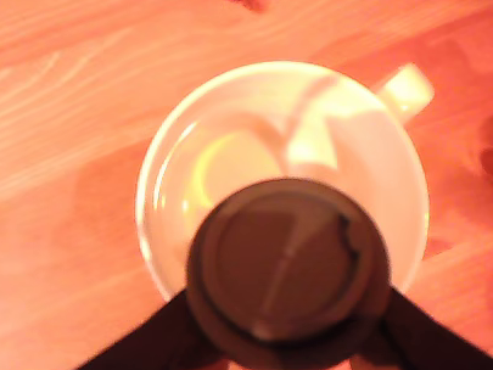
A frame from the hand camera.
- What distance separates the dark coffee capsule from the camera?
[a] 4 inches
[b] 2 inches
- [a]
